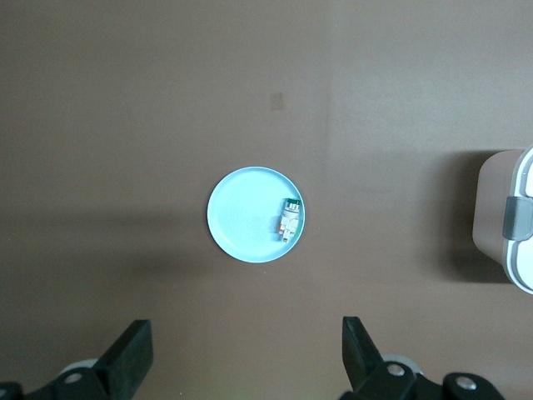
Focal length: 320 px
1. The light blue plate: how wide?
7.4 inches
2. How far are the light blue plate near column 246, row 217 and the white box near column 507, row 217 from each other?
16.7 inches
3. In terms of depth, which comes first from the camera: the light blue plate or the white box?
the white box
